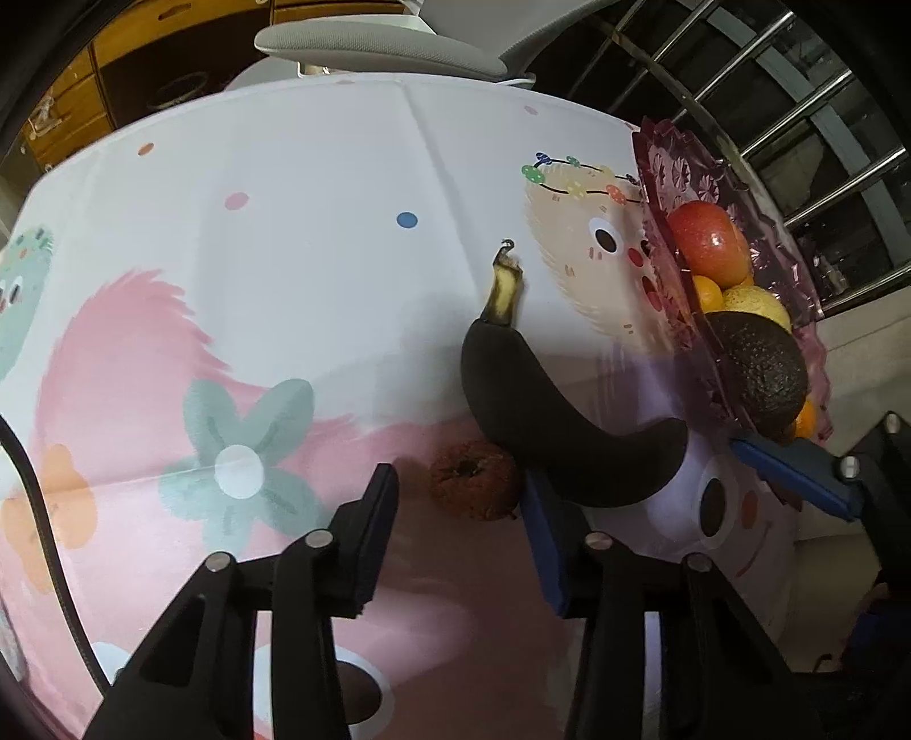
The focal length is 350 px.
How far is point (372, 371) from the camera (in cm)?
13.7
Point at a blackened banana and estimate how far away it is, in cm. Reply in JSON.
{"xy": [546, 421], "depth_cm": 12.5}
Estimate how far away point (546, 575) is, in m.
0.078
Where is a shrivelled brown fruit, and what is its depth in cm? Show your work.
Pixel: (475, 480)
Opposite edges: (469, 519), (479, 438)
Size in the image = √((479 - 469)² + (519 - 438)²) = 82 px
True size ≈ 2.9 cm
Distance = focal length · true size / size in the image = 350 · 2.9 / 82 = 12.4 cm
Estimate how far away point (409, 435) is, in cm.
13.6
